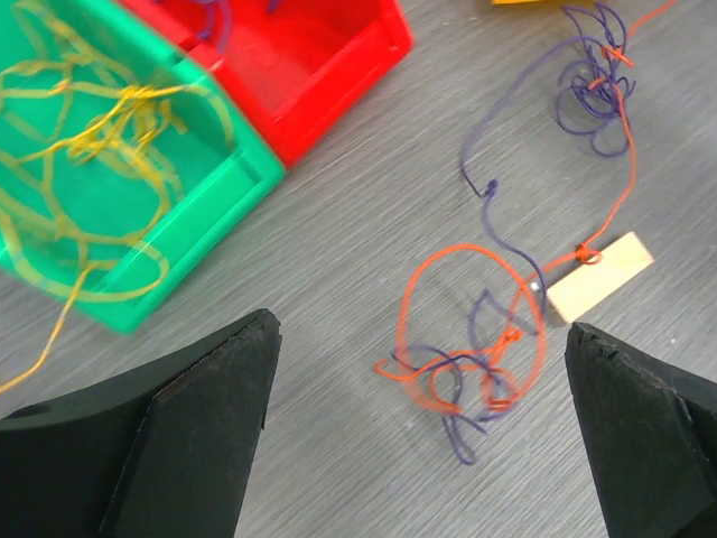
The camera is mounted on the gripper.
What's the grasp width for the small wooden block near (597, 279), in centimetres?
2.2
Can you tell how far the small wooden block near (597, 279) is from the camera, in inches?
11.8
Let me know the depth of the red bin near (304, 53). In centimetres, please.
32.9
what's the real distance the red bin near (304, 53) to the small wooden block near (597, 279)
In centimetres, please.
24.6
